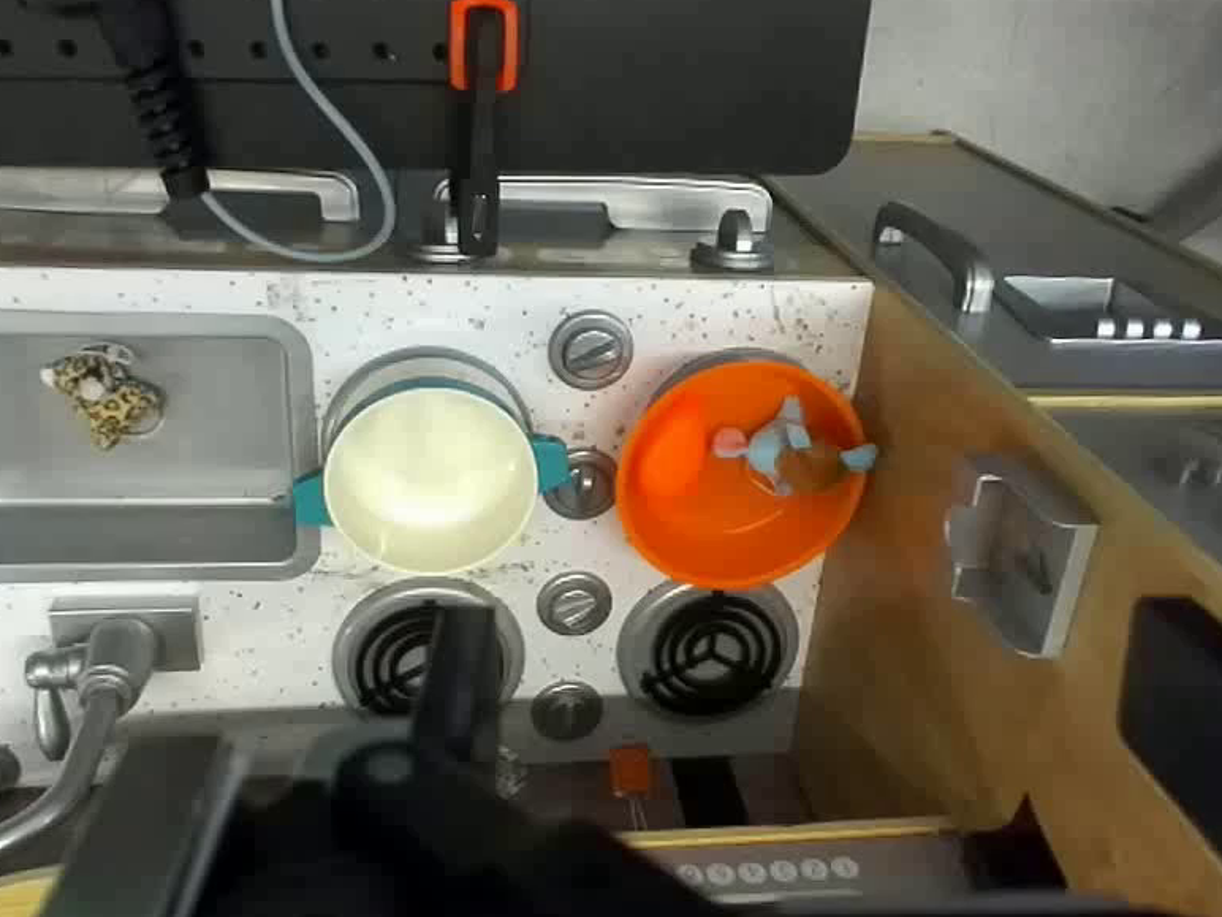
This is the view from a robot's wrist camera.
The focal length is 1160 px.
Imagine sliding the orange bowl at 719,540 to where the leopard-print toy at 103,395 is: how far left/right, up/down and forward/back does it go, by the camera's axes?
0.412 m to the left; 0.097 m up; 0.047 m forward
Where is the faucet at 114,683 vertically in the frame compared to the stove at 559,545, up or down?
down
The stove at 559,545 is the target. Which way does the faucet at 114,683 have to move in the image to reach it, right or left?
right
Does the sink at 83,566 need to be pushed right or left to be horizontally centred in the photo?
right
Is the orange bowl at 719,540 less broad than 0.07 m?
no
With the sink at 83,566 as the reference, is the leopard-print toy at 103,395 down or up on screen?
up
